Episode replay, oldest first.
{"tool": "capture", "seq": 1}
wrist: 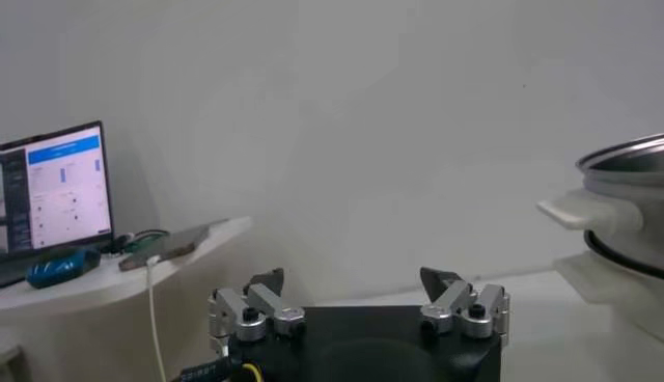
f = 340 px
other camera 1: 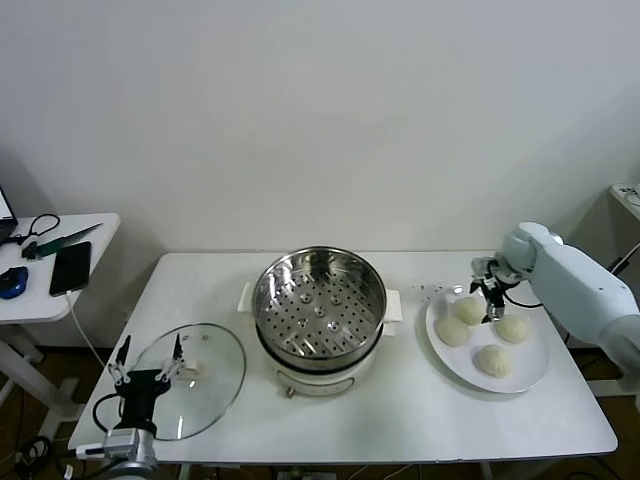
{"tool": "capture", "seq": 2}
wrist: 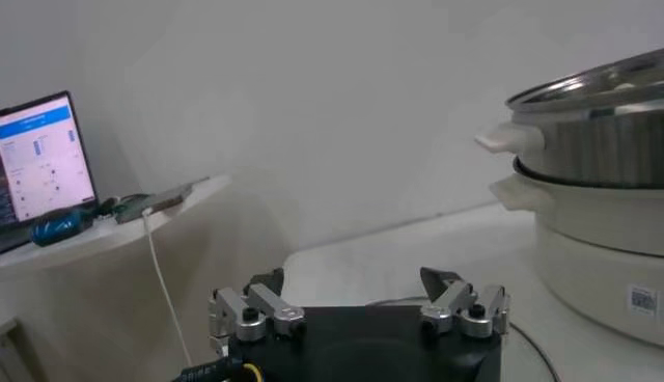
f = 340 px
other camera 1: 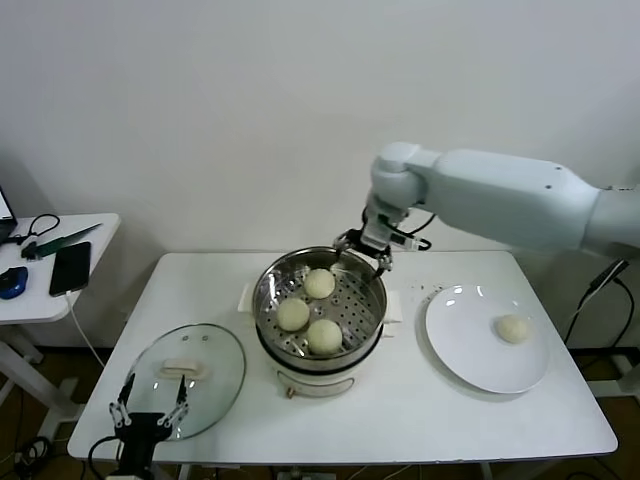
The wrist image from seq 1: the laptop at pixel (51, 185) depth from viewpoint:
0.702 m.
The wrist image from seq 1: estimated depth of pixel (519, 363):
0.391 m.
